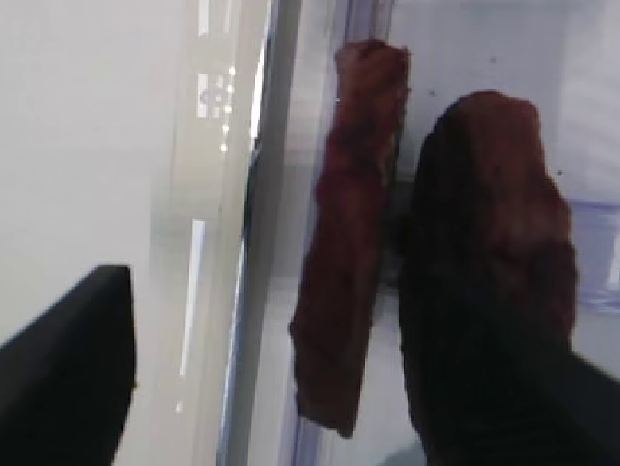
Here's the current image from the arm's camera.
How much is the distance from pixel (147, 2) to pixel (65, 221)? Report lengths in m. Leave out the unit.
0.072

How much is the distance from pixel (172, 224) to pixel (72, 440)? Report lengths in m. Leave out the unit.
0.138

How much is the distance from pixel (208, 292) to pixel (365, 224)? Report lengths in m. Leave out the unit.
0.107

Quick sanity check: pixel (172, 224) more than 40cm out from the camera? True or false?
false

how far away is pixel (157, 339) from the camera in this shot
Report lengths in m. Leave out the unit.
0.225

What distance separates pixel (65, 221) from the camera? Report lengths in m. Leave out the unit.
0.216

